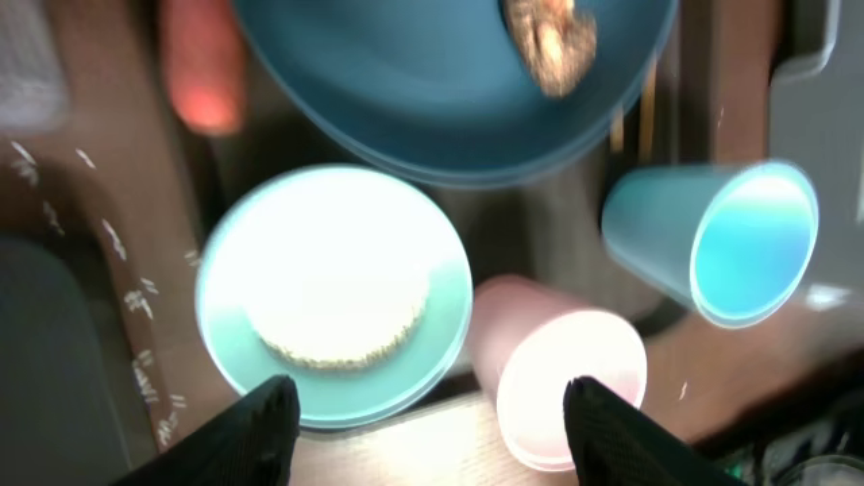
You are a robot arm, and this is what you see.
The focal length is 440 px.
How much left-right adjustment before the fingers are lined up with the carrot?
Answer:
Just about 91 millimetres to the left.
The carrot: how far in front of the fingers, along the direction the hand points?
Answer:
119 millimetres ahead.
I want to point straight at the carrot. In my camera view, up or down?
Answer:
Camera frame says up.
